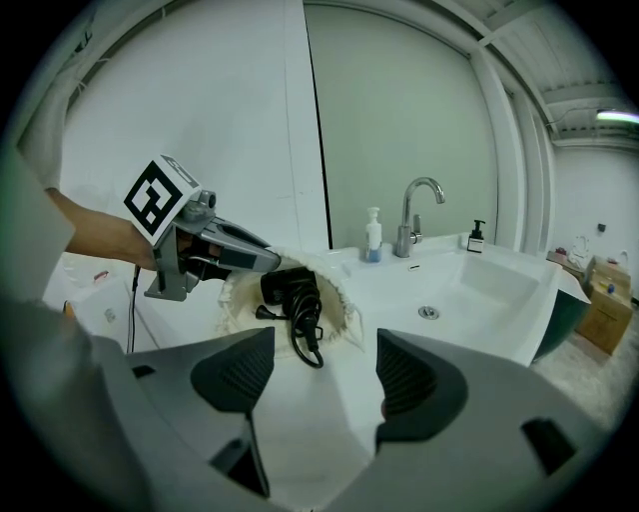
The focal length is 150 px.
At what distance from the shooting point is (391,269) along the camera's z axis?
0.451m

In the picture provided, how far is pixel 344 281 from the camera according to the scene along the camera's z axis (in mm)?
428

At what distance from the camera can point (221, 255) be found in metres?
0.146

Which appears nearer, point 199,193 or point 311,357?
point 199,193

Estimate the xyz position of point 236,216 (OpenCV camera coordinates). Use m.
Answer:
(-0.287, -0.131, 0.455)

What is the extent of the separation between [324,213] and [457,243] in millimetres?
674

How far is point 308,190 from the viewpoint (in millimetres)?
459

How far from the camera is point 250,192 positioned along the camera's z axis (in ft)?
1.443

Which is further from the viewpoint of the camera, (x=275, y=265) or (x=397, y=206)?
(x=397, y=206)

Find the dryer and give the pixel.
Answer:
(290,287)

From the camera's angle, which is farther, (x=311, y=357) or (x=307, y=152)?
(x=307, y=152)

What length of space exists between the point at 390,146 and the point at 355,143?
0.588ft

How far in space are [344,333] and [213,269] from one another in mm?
216

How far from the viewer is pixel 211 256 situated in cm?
14.9

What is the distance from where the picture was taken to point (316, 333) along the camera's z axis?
8.01 inches

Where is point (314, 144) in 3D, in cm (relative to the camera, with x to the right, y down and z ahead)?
(-2.6, -35.6, 41.9)

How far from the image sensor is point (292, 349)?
200 mm

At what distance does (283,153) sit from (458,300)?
0.781 metres
